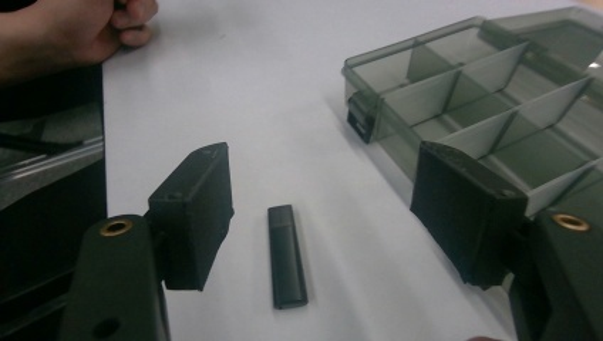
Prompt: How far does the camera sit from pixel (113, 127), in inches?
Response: approximately 10.6 inches

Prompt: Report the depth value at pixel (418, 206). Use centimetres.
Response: approximately 10.7 centimetres

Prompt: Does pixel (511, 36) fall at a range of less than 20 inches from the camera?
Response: yes

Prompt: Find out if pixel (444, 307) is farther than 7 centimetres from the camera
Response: yes

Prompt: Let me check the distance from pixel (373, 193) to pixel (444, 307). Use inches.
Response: approximately 3.0 inches

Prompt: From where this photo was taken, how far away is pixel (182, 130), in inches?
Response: approximately 10.2 inches

